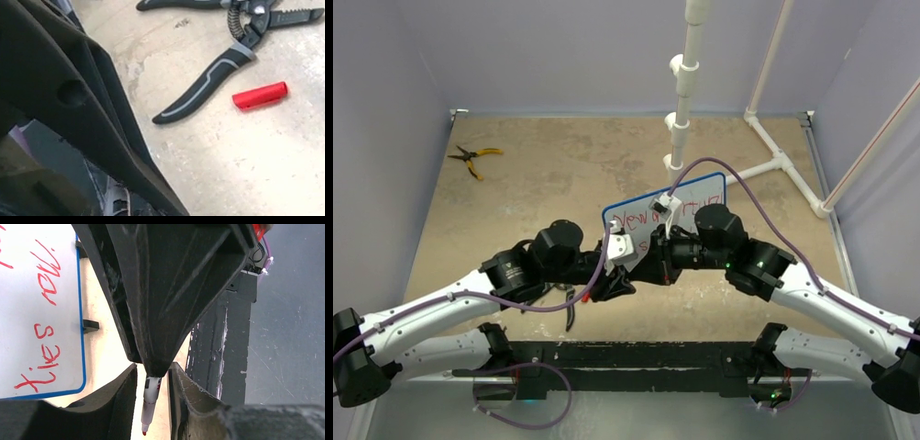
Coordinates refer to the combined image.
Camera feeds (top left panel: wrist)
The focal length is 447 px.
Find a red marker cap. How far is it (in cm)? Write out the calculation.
Position in the image: (259, 95)
Edges: (234, 104), (287, 89)
Apparent span = sqrt((287 - 234)**2 + (104 - 89)**2) = 55 px
Actual span ~ 4.0 cm
Distance from the camera = focal length * actual span / apparent span = 447 * 4.0 / 55 = 32.5 cm
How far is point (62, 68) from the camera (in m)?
0.115
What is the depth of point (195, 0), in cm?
39.4
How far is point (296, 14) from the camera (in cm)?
34.1
